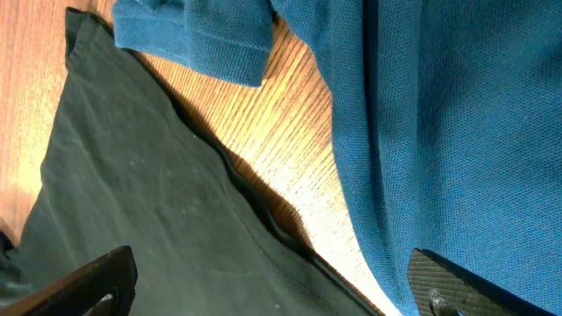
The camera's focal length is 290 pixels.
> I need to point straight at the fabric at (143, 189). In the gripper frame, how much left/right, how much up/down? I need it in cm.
left: 10.9, down: 4.7
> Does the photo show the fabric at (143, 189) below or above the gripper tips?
above
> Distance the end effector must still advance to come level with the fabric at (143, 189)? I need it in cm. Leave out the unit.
12.4
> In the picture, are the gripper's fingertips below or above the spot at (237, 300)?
above
